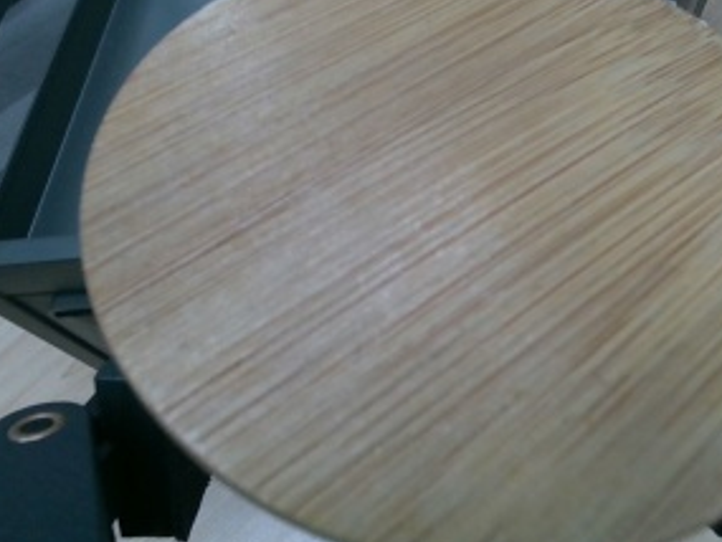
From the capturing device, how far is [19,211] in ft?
0.65

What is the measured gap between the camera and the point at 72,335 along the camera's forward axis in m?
0.21

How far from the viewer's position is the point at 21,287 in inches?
7.00

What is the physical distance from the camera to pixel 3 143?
145.1 centimetres

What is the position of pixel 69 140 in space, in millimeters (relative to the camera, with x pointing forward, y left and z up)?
(233, 124, 56)

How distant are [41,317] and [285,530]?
13.7 centimetres

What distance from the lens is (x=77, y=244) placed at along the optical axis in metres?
0.16

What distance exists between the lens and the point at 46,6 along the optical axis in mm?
1783

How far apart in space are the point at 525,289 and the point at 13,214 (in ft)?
0.66

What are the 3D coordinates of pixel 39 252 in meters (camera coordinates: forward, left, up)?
(0.165, 0.098, 0.006)

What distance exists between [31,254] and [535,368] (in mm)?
162

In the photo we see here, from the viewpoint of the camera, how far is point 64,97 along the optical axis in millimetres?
239

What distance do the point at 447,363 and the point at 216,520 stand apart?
9.28 inches

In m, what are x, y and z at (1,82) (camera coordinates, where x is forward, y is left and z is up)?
(1.595, 1.056, 0.554)

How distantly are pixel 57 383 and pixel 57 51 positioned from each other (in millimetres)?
174

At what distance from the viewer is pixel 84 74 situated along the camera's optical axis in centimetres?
25.7

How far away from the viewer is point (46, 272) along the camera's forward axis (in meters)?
0.17
